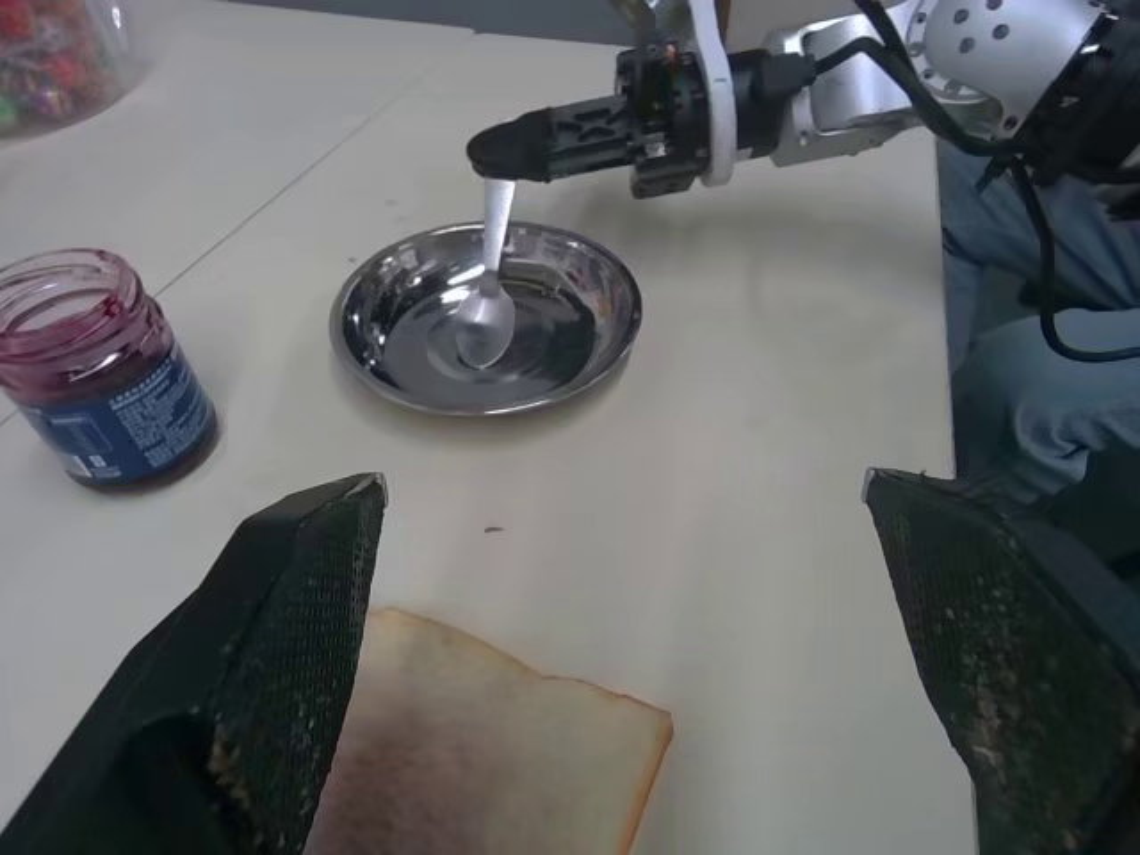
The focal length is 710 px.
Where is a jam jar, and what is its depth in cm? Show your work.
Position in the image: (97, 373)
Endpoints: (32, 257), (152, 481)
Span in the image = √((152 − 32)² + (481 − 257)²) = 254 px
Physical span ≈ 8.9 cm
Depth = focal length × physical span ÷ span in the image = 710 × 8.9 ÷ 254 = 24.9 cm
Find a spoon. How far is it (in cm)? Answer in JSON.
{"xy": [485, 319], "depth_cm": 33.7}
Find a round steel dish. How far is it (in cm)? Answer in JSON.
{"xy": [576, 294], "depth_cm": 34.1}
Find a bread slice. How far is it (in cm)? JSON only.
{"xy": [469, 752], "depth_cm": 19.4}
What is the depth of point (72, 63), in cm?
50.7
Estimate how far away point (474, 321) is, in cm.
33.6
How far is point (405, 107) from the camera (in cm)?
52.7
